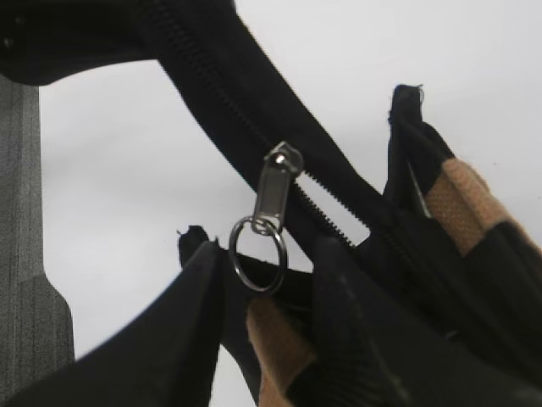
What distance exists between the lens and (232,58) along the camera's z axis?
0.355 ft

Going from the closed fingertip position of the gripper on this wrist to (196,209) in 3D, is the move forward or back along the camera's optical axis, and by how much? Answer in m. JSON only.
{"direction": "forward", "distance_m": 0.253}

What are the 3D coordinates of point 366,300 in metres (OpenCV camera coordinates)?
(0.019, 0.023, 0.086)

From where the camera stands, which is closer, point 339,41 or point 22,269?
point 339,41

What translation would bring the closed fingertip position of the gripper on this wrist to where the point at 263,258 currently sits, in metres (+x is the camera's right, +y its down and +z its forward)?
(-0.006, 0.031, 0.212)

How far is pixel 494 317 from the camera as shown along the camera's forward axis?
11.3 cm

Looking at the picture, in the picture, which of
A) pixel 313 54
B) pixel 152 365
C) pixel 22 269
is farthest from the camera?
pixel 22 269

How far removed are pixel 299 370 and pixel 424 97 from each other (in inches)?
12.24

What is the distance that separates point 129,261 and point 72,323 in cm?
7.1

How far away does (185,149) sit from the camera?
0.416 metres

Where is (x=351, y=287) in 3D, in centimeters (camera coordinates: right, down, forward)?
(1.7, 2.2, 9.1)

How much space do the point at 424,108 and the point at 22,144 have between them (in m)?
1.807

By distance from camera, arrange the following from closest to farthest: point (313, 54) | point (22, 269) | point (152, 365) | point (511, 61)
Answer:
point (152, 365) → point (511, 61) → point (313, 54) → point (22, 269)

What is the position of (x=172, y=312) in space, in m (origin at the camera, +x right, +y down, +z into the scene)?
(-0.020, 0.024, 0.081)

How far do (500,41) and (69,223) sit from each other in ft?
1.431

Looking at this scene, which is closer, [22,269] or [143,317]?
[143,317]

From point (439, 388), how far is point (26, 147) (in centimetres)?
196.4

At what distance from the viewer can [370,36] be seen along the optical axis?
428 millimetres

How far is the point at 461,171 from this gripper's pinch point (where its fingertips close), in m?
0.064

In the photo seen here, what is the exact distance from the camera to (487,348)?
113mm

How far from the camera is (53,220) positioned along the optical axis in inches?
16.32

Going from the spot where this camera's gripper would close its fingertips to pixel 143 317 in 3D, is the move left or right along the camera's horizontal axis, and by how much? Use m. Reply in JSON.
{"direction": "left", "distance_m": 0.024}

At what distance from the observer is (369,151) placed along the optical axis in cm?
35.7

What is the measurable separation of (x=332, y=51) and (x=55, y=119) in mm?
332

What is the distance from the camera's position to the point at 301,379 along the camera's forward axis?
119mm

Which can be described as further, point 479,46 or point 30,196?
point 30,196

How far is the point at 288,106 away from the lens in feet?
0.384
